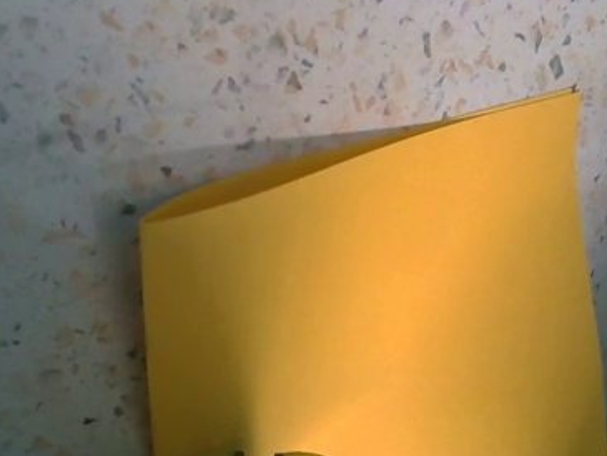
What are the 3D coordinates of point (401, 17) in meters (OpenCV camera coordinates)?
(0.014, -0.029, 0.092)

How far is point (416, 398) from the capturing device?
11.6 centimetres

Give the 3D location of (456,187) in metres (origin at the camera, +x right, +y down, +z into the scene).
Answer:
(0.025, -0.007, 0.109)

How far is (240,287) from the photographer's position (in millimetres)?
84

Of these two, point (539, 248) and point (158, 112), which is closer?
point (158, 112)

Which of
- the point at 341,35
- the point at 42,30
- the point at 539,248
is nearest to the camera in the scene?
the point at 42,30

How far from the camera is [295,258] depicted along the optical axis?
89 millimetres

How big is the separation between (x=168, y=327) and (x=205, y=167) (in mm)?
20

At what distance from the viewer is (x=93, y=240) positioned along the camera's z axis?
7.0 cm

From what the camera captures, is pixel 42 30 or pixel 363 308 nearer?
pixel 42 30

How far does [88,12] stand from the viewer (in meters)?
0.064

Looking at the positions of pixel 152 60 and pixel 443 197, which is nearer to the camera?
pixel 152 60

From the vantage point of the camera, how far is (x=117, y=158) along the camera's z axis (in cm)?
7.0

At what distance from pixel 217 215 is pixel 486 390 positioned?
0.250 ft

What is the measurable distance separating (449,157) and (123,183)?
0.183 feet

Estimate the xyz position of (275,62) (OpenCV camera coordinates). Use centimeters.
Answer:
(-0.4, -2.0, 8.0)

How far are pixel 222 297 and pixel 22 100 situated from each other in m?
0.034

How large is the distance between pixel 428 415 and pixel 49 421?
0.071 m

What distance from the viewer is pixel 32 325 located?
0.223 feet

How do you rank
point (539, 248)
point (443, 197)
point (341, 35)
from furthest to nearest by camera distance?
1. point (539, 248)
2. point (443, 197)
3. point (341, 35)

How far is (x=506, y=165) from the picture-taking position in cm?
11.7

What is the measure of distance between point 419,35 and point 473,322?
2.12 inches

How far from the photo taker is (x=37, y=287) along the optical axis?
2.65 inches
